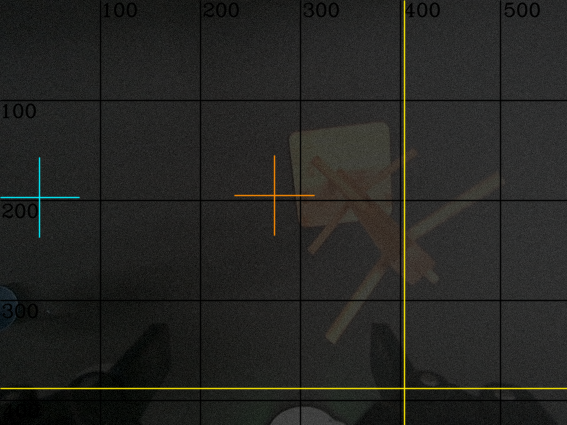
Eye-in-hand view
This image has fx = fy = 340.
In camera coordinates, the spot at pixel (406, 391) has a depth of 0.10 m.
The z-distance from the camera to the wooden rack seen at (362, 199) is 0.36 m.
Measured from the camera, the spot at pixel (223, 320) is 0.65 m away.
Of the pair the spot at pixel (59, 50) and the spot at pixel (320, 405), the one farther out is the spot at pixel (320, 405).
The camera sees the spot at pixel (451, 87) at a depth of 0.54 m.
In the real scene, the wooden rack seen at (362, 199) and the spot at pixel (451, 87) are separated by 0.32 m, point to point.
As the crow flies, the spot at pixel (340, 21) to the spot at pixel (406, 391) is 0.53 m.
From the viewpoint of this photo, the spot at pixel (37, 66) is 0.52 m away.
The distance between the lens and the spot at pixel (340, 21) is 0.51 m.
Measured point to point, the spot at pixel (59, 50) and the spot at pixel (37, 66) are 0.04 m apart.
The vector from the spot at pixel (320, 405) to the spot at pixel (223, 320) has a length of 0.29 m.
